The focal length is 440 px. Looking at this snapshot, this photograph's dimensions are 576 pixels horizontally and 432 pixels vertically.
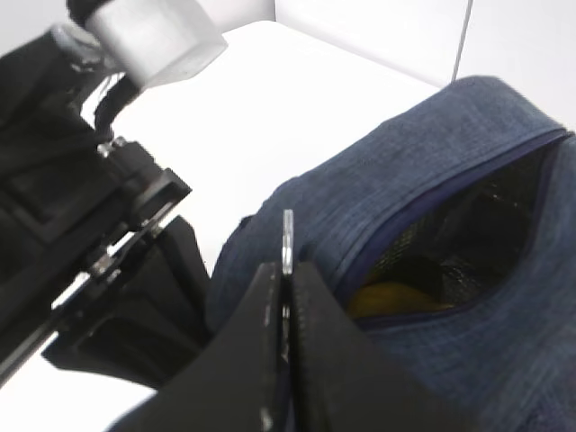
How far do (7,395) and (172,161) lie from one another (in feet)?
0.922

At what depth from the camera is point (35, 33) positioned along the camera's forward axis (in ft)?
1.925

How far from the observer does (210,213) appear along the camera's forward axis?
1.472ft

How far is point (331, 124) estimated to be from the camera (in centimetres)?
55.7

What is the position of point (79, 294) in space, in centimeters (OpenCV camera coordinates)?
(-6.6, 3.0, 14.0)

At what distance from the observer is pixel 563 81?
0.472 m

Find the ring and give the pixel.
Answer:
(288, 236)

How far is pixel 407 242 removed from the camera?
0.913 feet

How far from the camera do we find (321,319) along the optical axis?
87 mm

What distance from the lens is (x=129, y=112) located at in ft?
2.011

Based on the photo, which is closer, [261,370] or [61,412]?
[261,370]

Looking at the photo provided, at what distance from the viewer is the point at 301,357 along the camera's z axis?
7.8cm

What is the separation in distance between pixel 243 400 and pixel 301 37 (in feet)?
2.507

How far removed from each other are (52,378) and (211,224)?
18.1 cm

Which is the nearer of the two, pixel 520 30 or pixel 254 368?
pixel 254 368

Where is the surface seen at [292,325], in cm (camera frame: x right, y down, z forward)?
(0.1, 2.7, 9.7)

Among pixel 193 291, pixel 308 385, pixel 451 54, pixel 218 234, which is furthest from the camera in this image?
pixel 451 54

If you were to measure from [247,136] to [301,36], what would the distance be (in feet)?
1.001
